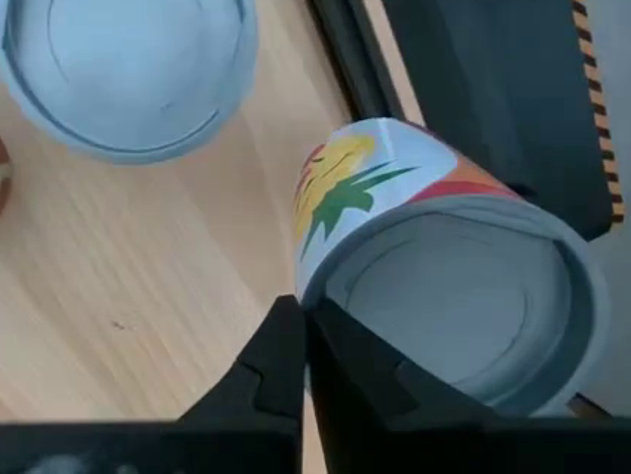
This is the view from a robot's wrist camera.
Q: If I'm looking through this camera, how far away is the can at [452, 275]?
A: 114 mm
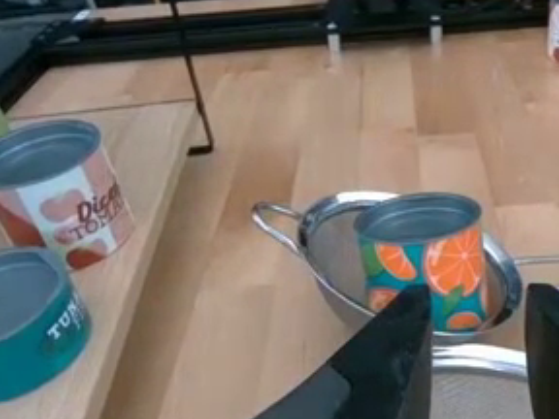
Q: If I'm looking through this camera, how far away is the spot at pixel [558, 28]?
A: 538 mm
